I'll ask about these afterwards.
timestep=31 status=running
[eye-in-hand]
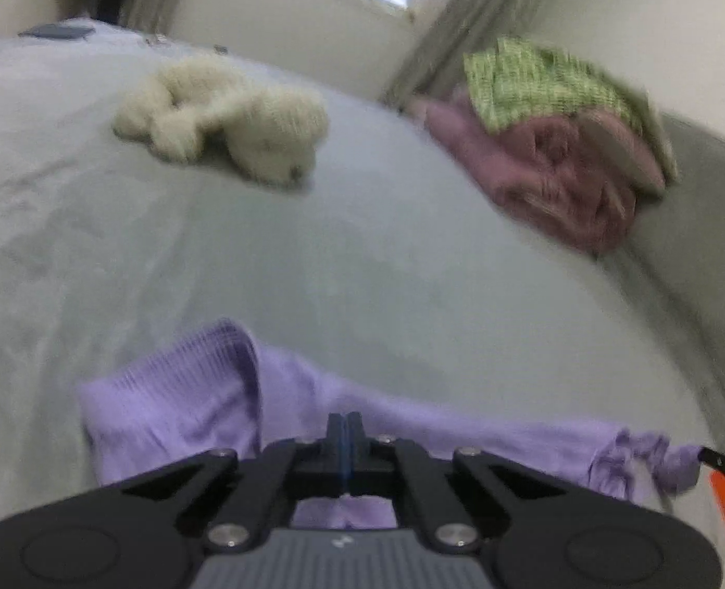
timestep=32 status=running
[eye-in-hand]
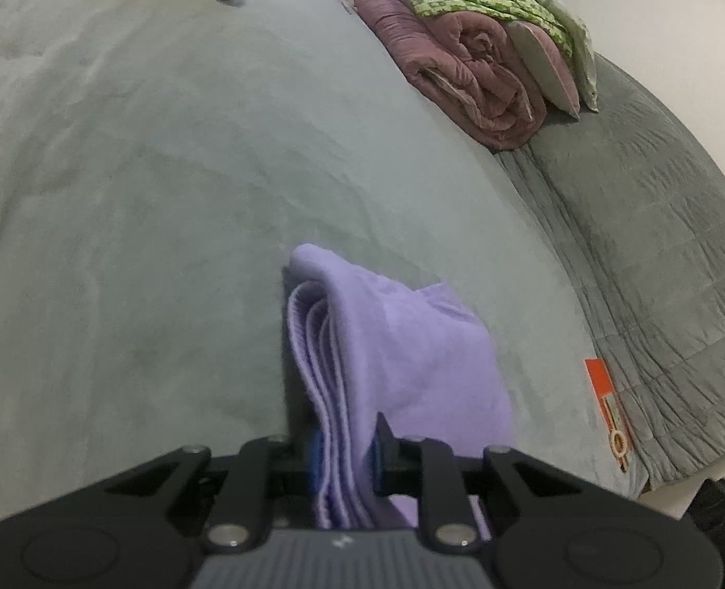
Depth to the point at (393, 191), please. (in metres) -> 0.338
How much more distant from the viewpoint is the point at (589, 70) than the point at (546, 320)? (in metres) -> 0.339
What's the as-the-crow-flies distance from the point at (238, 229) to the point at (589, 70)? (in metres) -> 1.234
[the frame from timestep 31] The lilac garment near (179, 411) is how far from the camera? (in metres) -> 0.175
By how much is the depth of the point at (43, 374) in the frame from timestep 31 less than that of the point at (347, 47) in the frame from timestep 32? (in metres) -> 0.430
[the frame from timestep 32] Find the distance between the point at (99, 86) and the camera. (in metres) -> 0.143
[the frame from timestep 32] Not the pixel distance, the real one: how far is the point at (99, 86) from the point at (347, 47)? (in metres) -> 0.554
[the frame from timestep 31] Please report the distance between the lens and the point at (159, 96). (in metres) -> 0.396
